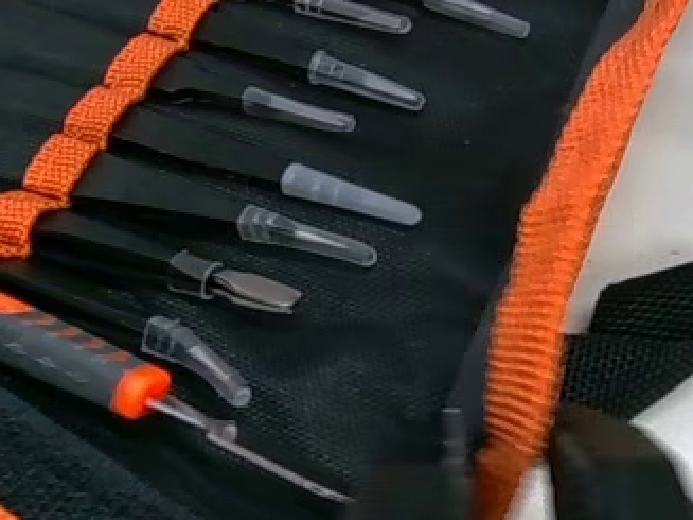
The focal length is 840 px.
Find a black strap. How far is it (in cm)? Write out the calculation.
Position in the image: (666, 321)
Opposite edges: (619, 283), (691, 375)
Apparent size = sqrt((691 - 619)^2 + (375 - 283)^2) = 117 px
Physical size: about 1.9 cm
Distance from the camera = focal length * physical size / apparent size = 840 * 1.9 / 117 = 13.6 cm
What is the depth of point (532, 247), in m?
0.126
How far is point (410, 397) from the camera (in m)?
0.132
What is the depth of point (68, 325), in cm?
13.6
